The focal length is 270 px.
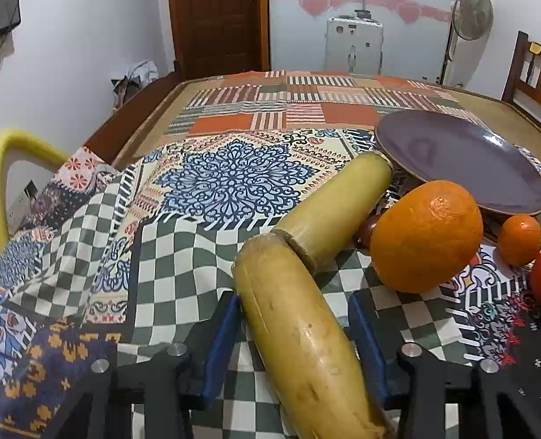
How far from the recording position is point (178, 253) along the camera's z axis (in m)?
0.159

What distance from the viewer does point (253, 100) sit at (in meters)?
0.885

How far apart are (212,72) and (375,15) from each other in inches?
64.48

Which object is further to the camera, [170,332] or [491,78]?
[491,78]

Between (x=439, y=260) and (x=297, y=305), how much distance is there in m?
0.065

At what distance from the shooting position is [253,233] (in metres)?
0.184

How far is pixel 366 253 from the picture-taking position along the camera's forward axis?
0.534 ft

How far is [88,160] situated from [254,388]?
2.022 feet

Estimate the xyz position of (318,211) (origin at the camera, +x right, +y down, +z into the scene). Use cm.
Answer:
(2.6, -0.4, 14.6)

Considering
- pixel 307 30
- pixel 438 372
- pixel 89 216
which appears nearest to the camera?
pixel 438 372

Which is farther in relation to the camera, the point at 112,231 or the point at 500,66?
the point at 500,66

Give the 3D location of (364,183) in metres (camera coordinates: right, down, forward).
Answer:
(0.060, -0.024, 0.167)

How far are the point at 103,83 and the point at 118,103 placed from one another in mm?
187

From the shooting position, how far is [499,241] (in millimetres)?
140

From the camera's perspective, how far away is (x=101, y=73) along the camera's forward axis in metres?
1.305

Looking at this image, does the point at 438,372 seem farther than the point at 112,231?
No

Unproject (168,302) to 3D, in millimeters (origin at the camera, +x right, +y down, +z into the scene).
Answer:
(-60, 47, 145)

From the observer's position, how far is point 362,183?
0.544 ft

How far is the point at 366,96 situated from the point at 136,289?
987mm

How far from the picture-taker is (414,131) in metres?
0.257

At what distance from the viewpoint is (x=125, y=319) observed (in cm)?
14.0

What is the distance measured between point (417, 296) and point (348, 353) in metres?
0.074

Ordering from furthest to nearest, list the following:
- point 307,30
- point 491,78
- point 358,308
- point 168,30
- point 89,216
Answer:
point 168,30 → point 307,30 → point 491,78 → point 89,216 → point 358,308
